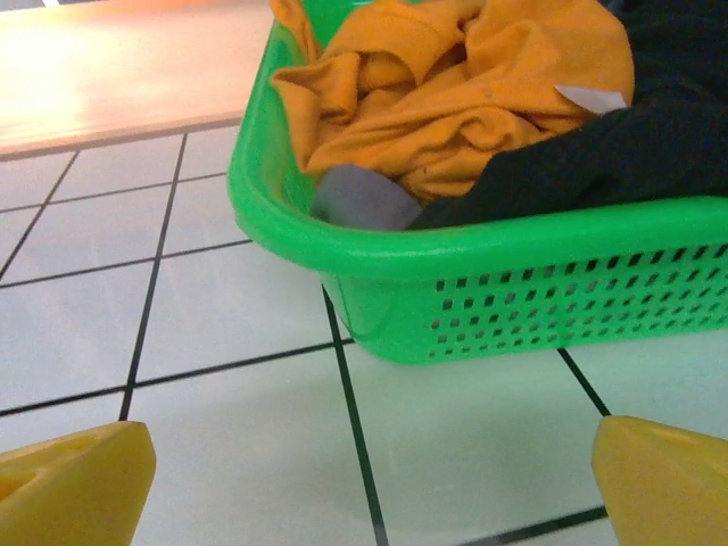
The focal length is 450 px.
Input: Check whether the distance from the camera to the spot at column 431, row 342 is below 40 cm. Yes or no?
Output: Yes.
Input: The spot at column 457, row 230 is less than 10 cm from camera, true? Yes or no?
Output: No.
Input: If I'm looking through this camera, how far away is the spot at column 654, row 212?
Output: 12.1 cm.
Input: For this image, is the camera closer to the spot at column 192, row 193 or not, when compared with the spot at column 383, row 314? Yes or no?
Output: No.
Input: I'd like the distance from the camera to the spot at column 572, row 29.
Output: 19.4 cm.
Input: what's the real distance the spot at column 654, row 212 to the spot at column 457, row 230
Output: 5.4 cm.
